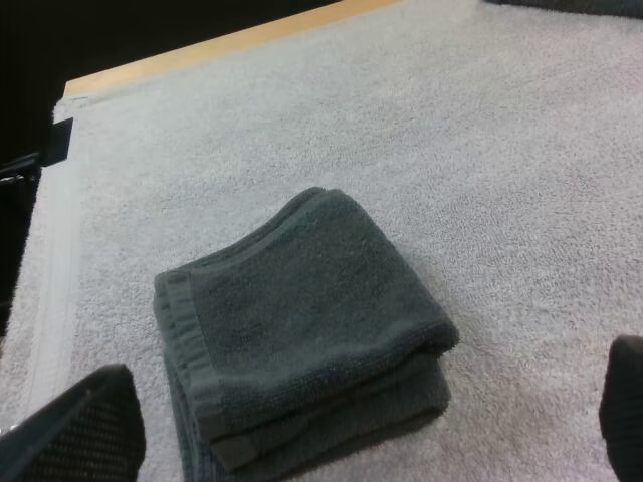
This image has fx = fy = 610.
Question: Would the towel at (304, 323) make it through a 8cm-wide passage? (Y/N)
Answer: N

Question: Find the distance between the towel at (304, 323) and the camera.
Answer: 33.6cm

